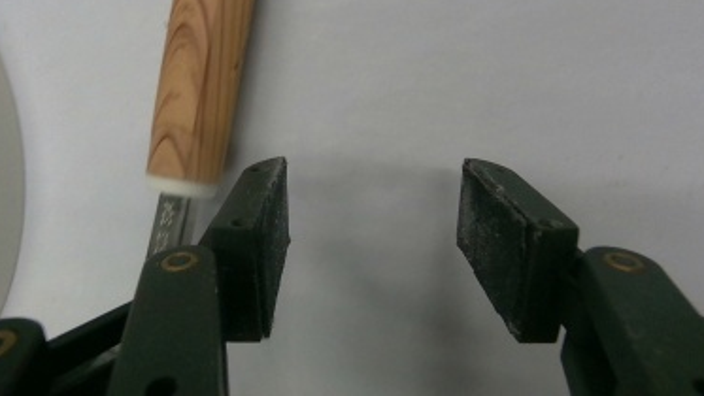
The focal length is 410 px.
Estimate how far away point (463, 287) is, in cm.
11.5
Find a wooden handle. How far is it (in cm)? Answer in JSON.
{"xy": [202, 57], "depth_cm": 11.0}
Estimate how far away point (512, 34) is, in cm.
11.1
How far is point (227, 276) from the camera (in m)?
0.071
